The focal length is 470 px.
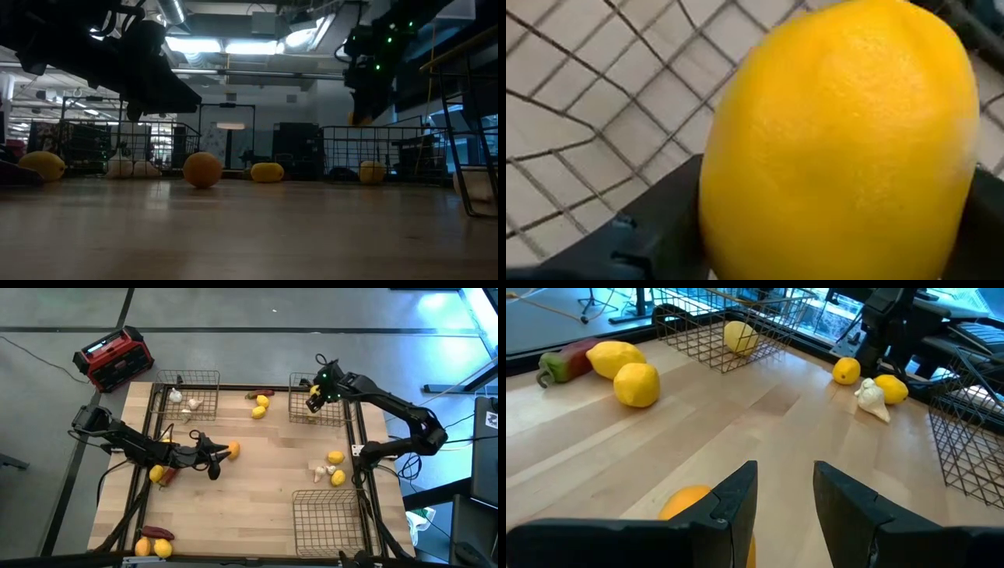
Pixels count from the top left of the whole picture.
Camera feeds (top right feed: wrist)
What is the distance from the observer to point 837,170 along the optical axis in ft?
0.242

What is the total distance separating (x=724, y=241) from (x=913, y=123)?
0.121 ft

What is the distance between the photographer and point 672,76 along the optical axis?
25.1 centimetres

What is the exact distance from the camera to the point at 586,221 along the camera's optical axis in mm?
246

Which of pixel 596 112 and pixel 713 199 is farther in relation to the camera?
pixel 596 112

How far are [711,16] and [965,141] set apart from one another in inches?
7.77

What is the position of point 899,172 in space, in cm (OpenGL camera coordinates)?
(2.3, -0.5, -7.3)

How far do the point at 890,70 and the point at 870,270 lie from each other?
0.106 feet

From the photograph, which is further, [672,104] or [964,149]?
[672,104]

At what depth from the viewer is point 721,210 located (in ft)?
0.265

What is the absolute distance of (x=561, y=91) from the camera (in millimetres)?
251

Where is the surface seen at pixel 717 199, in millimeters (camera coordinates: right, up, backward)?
(-6, -10, -81)

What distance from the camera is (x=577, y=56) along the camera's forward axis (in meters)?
0.248

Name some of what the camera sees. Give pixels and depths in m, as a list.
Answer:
- lemon [837, 166]: 0.074 m

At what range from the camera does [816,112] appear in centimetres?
7.4

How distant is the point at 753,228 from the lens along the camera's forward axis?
77 millimetres

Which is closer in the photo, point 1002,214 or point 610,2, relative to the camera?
point 1002,214
